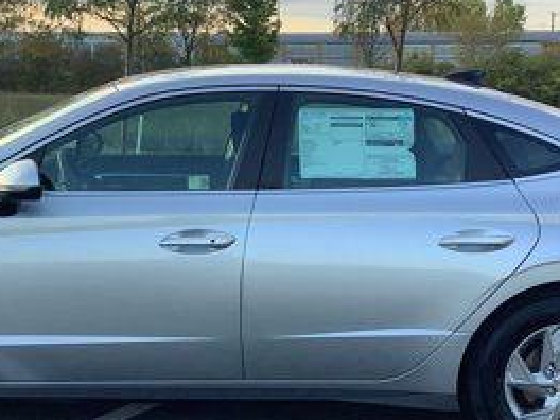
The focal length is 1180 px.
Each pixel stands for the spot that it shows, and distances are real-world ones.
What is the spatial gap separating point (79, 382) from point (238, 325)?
709mm

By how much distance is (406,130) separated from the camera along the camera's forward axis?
5.00 meters

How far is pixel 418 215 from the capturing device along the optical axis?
15.8 feet

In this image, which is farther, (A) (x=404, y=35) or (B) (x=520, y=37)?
(B) (x=520, y=37)

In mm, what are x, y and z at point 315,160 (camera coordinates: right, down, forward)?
(143, -204, 4925)

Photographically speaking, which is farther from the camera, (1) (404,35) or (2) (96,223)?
(1) (404,35)

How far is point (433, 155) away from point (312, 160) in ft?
1.65

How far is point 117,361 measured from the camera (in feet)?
15.7

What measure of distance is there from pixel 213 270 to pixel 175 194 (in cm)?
36

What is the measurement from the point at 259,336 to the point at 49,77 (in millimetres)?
55200

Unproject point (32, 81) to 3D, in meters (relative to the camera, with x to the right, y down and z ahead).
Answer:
(-12.23, -6.34, 58.65)

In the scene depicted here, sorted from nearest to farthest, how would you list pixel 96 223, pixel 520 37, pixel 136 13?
pixel 96 223 < pixel 136 13 < pixel 520 37

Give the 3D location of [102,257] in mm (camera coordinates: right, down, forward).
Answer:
(-709, 190, 4709)

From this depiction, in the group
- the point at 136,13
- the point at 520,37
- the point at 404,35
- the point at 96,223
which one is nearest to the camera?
the point at 96,223

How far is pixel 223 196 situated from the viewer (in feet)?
15.8

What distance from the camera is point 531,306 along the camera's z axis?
487cm

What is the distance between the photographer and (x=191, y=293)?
186 inches

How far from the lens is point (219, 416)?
5417mm

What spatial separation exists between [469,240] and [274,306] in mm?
828

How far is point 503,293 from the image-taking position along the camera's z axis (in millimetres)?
4811

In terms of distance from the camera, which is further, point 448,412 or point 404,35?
point 404,35

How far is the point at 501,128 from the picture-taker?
5.01m

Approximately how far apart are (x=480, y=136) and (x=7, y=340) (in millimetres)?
2121
